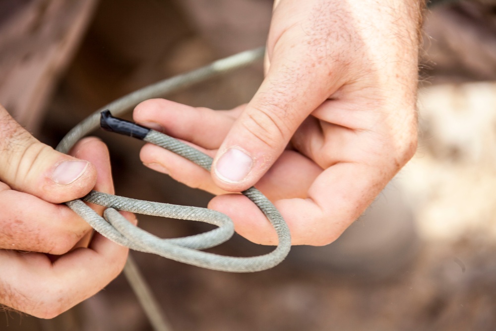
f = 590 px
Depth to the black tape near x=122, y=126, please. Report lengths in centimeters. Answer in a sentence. I'd say 27.1 centimetres.
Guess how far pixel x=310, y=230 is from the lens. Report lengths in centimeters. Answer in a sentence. It's 27.1 centimetres away.
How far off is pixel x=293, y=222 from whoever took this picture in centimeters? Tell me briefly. Approximately 26.8 centimetres.
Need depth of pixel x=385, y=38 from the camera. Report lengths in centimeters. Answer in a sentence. It's roughly 28.9 centimetres from the lens.
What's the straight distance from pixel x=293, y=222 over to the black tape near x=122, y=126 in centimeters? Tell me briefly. Estimated: 9.0 centimetres.
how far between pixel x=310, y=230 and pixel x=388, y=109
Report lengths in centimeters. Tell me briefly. About 7.1 centimetres apart.
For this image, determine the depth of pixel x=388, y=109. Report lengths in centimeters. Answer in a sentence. It's about 28.8 centimetres away.
